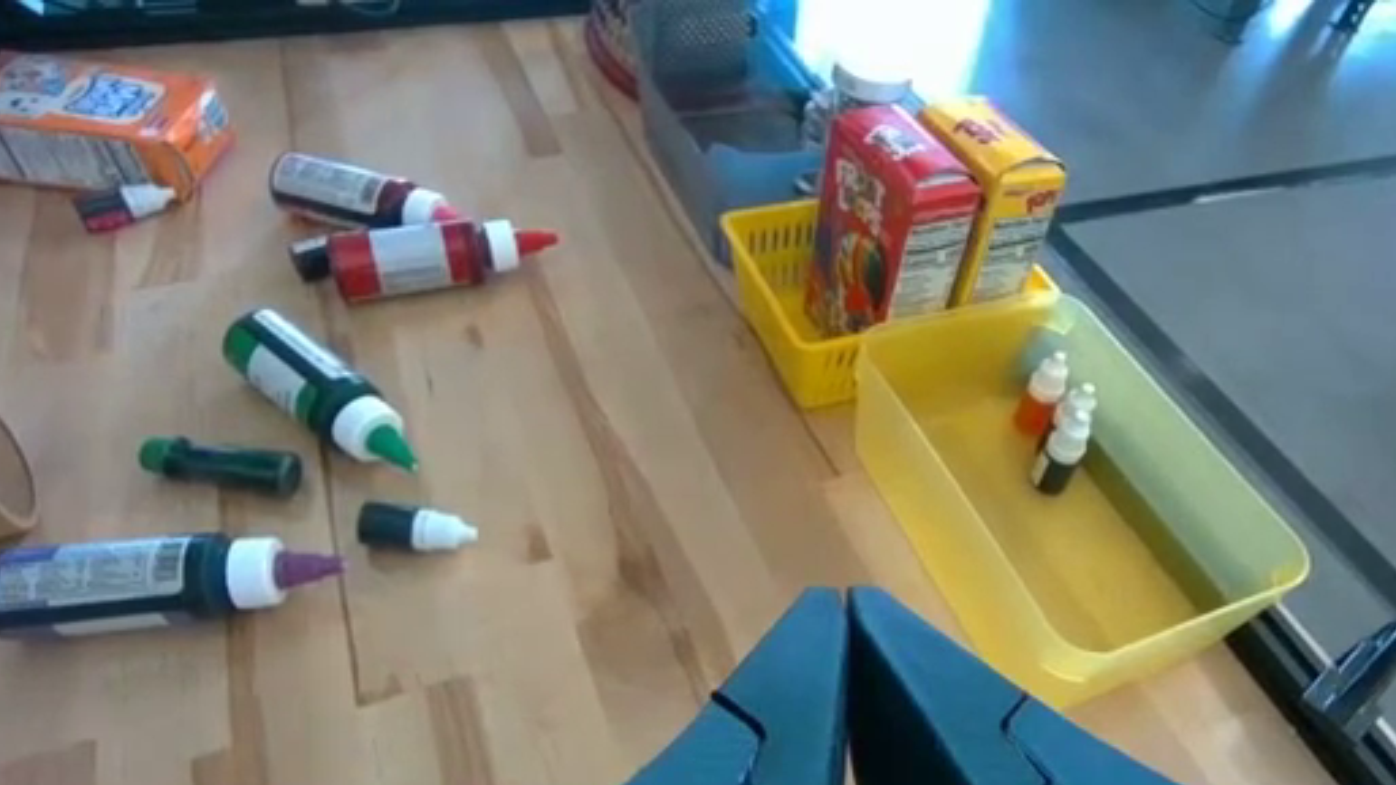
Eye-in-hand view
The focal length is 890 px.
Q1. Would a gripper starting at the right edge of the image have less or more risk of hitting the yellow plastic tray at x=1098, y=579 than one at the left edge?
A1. more

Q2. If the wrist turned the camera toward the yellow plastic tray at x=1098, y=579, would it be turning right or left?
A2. right

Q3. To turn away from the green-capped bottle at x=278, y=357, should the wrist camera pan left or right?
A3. right

